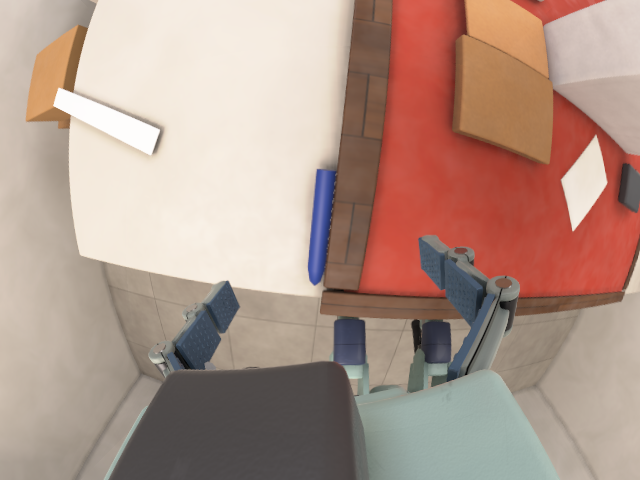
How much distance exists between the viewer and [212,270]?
34.8 cm

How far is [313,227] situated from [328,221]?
20 millimetres

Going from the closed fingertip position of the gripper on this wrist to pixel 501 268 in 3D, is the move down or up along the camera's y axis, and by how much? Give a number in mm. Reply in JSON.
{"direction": "down", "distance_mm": 22}

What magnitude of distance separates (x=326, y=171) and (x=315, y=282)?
148 mm

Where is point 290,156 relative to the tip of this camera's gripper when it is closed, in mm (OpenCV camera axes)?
(-39, -129, 125)

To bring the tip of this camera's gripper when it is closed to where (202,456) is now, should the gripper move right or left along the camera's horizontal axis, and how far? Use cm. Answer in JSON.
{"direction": "left", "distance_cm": 1.6}

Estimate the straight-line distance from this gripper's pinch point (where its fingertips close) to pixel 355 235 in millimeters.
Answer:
145

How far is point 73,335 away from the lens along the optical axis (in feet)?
2.872

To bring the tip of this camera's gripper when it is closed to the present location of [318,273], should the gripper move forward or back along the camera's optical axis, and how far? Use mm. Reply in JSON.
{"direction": "forward", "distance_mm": 154}

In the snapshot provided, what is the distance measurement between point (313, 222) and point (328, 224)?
0.019 meters

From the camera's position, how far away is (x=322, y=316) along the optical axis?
125.7cm

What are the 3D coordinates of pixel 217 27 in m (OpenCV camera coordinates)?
(-0.142, -0.295, 0.233)

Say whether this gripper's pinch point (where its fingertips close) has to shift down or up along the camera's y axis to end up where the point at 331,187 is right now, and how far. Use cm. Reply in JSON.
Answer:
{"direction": "up", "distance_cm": 8.7}

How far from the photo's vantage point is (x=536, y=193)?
0.286 meters

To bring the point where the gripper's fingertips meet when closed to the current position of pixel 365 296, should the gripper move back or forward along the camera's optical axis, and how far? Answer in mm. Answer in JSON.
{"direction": "forward", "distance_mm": 164}

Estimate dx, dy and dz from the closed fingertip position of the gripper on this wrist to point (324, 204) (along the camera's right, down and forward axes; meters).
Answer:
(0.003, -0.067, 0.121)

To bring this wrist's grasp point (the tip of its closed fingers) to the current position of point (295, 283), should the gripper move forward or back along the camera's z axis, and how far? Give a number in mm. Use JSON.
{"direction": "forward", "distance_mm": 181}

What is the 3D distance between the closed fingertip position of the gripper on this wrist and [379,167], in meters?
0.177

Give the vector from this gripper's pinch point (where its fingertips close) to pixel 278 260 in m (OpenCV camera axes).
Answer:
(-0.060, 0.004, 0.170)

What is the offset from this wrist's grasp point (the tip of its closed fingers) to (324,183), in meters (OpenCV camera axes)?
(0.003, -0.091, 0.113)
